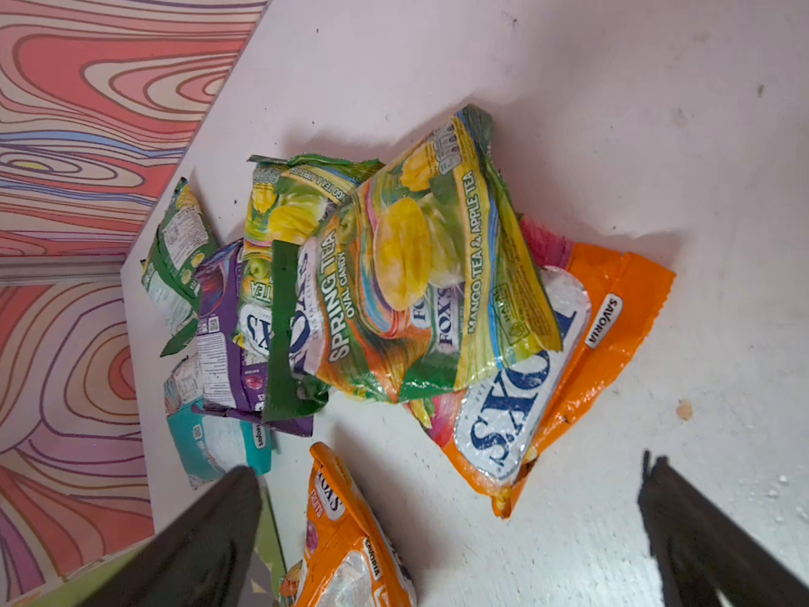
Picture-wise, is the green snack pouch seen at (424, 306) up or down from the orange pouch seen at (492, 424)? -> Up.
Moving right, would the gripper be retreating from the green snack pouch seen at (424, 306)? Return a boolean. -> True
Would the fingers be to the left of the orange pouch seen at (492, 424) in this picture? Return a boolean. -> True
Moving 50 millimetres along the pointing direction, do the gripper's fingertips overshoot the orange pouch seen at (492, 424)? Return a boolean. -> False
